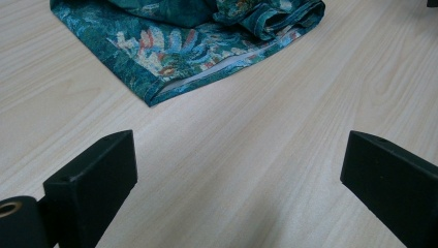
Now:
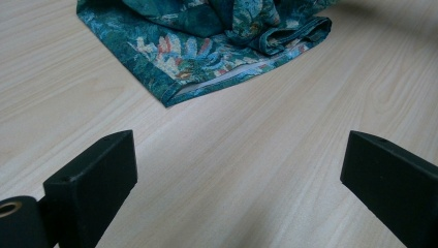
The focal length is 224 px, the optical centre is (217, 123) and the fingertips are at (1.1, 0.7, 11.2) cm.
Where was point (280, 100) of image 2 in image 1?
[270, 94]
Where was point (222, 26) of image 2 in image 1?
[207, 11]
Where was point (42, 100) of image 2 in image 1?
[12, 106]
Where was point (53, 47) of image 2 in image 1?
[24, 47]
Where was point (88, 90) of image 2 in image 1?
[63, 93]
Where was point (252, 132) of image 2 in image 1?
[239, 131]
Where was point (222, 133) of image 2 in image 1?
[208, 133]
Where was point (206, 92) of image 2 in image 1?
[191, 88]
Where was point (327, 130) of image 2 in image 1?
[320, 127]
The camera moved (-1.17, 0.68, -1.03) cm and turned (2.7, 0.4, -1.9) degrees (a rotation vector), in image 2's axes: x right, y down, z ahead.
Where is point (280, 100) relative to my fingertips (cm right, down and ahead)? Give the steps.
In image 1: (270, 94)
Lens distortion: small
With the camera's turn undone = (270, 94) rotated by (-2.7, -0.4, 1.9) degrees = (269, 106)
Shift in x = 269 - 280 = -11 px
Pixels from centre = 269 - 217 = 52 px
Depth = (focal length * move right - pixels from centre * move ahead) / shift = (224 * (-1.17) - 52 * (-1.03)) / (-11) = (-262.08 - (-53.56)) / (-11) = -208.52 / (-11) = 19.0 cm
Right of the camera = (x - centre x) * depth / focal length = (280 - 217) * 19.0 / 224 = 5.3 cm
Down from the camera = (y - centre y) * depth / focal length = (100 - 123) * 19.0 / 224 = -2.0 cm
Offset = (right, down, depth) - fingertips = (5.3, -2.0, 19.0) - (1.1, 0.7, 11.2) = (4.2, -2.7, 7.8) cm
Would the fingertips close on that exact spot? no
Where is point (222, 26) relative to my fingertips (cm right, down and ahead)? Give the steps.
In image 1: (207, 11)
Lens distortion: small
With the camera's turn undone = (207, 11) rotated by (-2.7, -0.4, 1.9) degrees = (209, 24)
Shift in x = 209 - 222 = -13 px
Pixels from centre = 209 - 217 = -8 px
Depth = (focal length * move right - pixels from centre * move ahead) / shift = (224 * (-1.17) - (-8) * (-1.03)) / (-13) = (-262.08 - 8.24) / (-13) = -270.32 / (-13) = 20.8 cm
Right of the camera = (x - centre x) * depth / focal length = (222 - 217) * 20.8 / 224 = 0.5 cm
Down from the camera = (y - centre y) * depth / focal length = (26 - 123) * 20.8 / 224 = -9.0 cm
Offset = (right, down, depth) - fingertips = (0.5, -9.0, 20.8) - (1.1, 0.7, 11.2) = (-0.6, -9.7, 9.6) cm
Would the fingertips close on that exact spot? no
